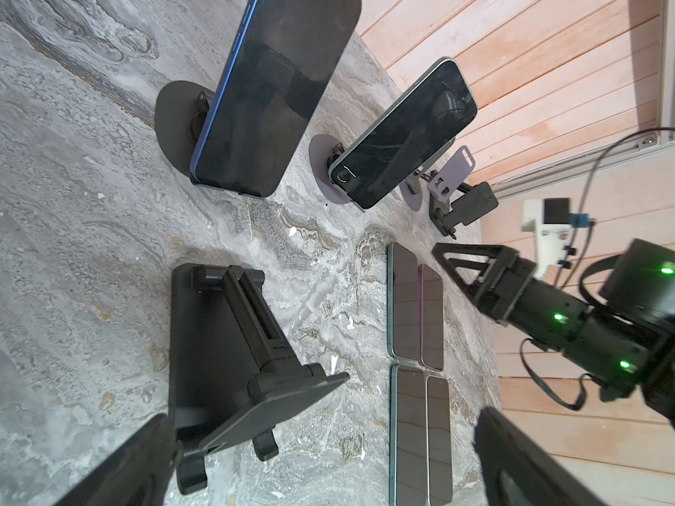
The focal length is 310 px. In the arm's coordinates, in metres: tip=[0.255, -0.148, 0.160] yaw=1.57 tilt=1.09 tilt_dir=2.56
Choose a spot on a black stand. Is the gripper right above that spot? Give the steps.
Black stand: pixel (217, 348)
Spot straight below the gripper: (150, 400)
Offset right in the picture ~ 0.036 m
Offset up in the picture ~ 0.030 m
Picture right, in the arm's axes = (cos(yaw), sin(yaw)) = (cos(1.57), sin(1.57)) = (0.001, 1.000)
Picture up, in the arm's axes = (-sin(yaw), cos(yaw)) = (-1.000, 0.001)
Move = offset right * picture right + offset up * picture up = 0.036 * (0.001, 1.000) + 0.030 * (-1.000, 0.001) = (-0.030, 0.036) m
Goal = tip + move = (0.255, -0.148) + (-0.030, 0.036) = (0.225, -0.112) m
Length of the move = sqrt((-0.030)**2 + 0.036**2) = 0.047 m
Lined up (within 0.02 m)? 0.047 >= 0.02, so no
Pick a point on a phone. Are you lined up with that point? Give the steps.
Phone: pixel (303, 7)
Spot straight below the gripper: (150, 400)
Offset right in the picture ~ 0.001 m
Offset up in the picture ~ 0.198 m
Picture right, in the arm's axes = (cos(yaw), sin(yaw)) = (cos(1.57), sin(1.57)) = (0.001, 1.000)
Picture up, in the arm's axes = (-sin(yaw), cos(yaw)) = (-1.000, 0.001)
Move = offset right * picture right + offset up * picture up = 0.001 * (0.001, 1.000) + 0.198 * (-1.000, 0.001) = (-0.198, 0.001) m
Goal = tip + move = (0.255, -0.148) + (-0.198, 0.001) = (0.057, -0.147) m
Length of the move = sqrt((-0.198)**2 + 0.001**2) = 0.198 m
Lined up (within 0.02 m)? 0.198 >= 0.02, so no
